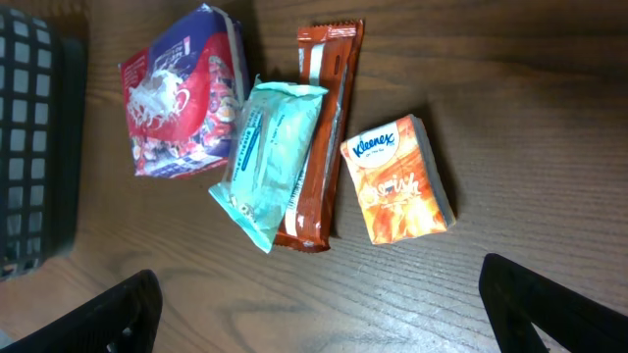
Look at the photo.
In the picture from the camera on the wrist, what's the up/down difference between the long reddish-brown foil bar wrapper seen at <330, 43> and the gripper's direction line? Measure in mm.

Up 62 millimetres.

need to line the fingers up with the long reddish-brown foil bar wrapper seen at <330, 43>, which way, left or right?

Right.

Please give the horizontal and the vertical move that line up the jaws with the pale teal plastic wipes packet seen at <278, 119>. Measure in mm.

Left 24 millimetres, up 14 millimetres.

